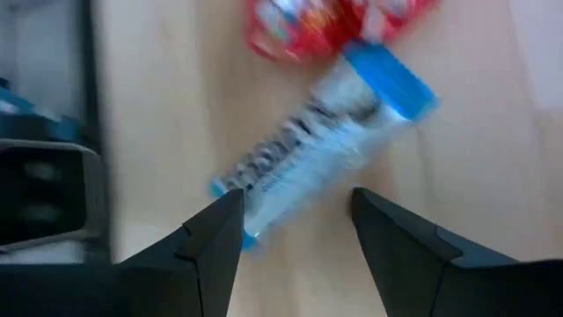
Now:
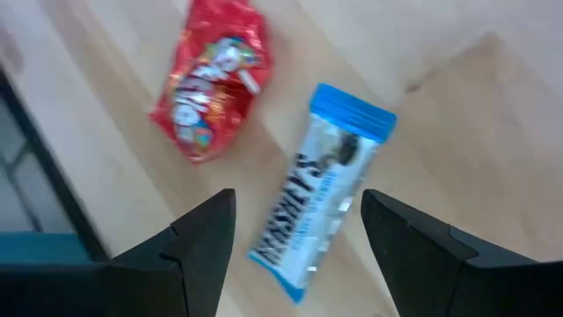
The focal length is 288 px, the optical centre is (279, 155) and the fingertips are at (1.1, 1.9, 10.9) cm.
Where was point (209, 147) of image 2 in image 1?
[288, 48]
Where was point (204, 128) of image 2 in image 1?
[291, 24]
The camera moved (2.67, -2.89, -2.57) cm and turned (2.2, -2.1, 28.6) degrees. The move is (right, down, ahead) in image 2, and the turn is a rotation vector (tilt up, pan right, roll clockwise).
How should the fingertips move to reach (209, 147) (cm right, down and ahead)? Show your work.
Match in image 1: (288, 48)
Lens distortion: small
With the camera's turn undone = (288, 48) rotated by (-2.2, 2.1, -28.6) degrees = (249, 66)
Disparity in y = 66 − 147 = -81 px
Pixels from centre = 66 − 155 = -89 px
Depth = (focal length × move down − pixels from centre × move ahead) ÷ disparity = (288 × (-2.89) − (-89) × (-2.57)) ÷ (-81) = (-832.32 − 228.73) ÷ (-81) = -1061.05 ÷ (-81) = 13.1 cm
Right of the camera = (x − centre x) × depth ÷ focal length = (209 − 279) × 13.1 ÷ 288 = -3.2 cm
Down from the camera = (y − centre y) × depth ÷ focal length = (147 − 155) × 13.1 ÷ 288 = -0.4 cm
Offset = (right, down, depth) − fingertips = (-3.2, -0.4, 13.1) − (1.1, 1.9, 10.9) = (-4.3, -2.3, 2.2) cm
Between the fingers? no
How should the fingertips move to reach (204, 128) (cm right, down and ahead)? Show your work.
Match in image 1: (291, 24)
Lens distortion: small
With the camera's turn undone = (291, 24) rotated by (-2.2, 2.1, -28.6) degrees = (240, 44)
Disparity in y = 44 − 128 = -84 px
Pixels from centre = 44 − 155 = -111 px
Depth = (focal length × move down − pixels from centre × move ahead) ÷ disparity = (288 × (-2.89) − (-111) × (-2.57)) ÷ (-84) = (-832.32 − 285.27) ÷ (-84) = -1117.59 ÷ (-84) = 13.3 cm
Right of the camera = (x − centre x) × depth ÷ focal length = (204 − 279) × 13.3 ÷ 288 = -3.5 cm
Down from the camera = (y − centre y) × depth ÷ focal length = (128 − 155) × 13.3 ÷ 288 = -1.2 cm
Offset = (right, down, depth) − fingertips = (-3.5, -1.2, 13.3) − (1.1, 1.9, 10.9) = (-4.6, -3.1, 2.4) cm
Between the fingers? no
